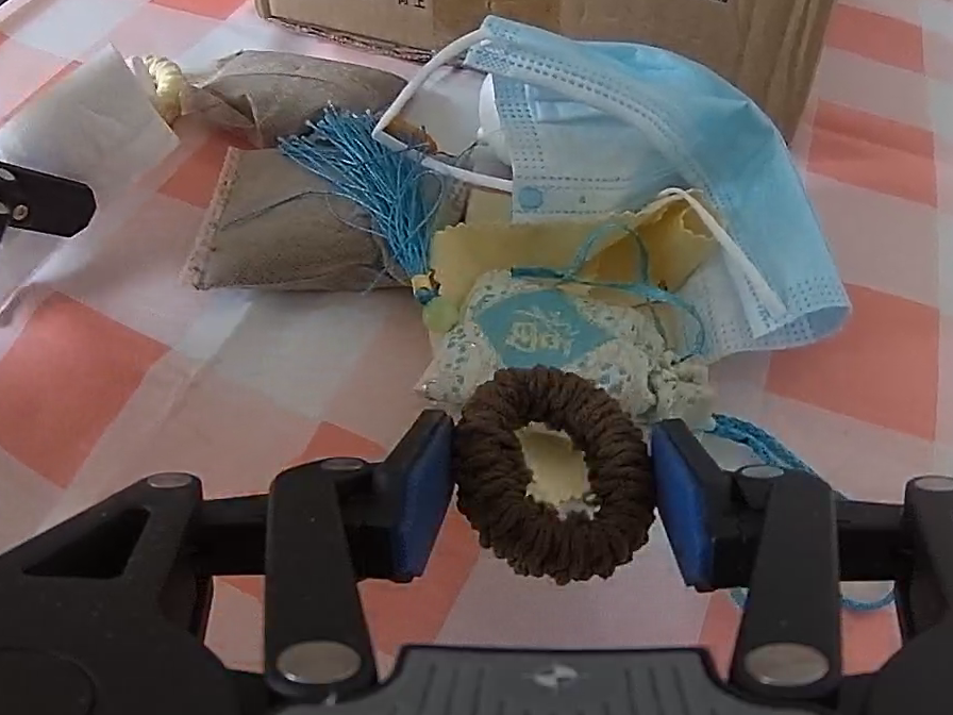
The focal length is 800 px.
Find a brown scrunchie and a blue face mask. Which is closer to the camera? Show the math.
Brown scrunchie: pixel (555, 545), depth ≈ 13.5 cm
Blue face mask: pixel (608, 128), depth ≈ 23.2 cm
Depths: 13.5 < 23.2
Closer: brown scrunchie
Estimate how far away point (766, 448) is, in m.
0.205
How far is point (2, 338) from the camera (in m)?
0.210
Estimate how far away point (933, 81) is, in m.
0.367
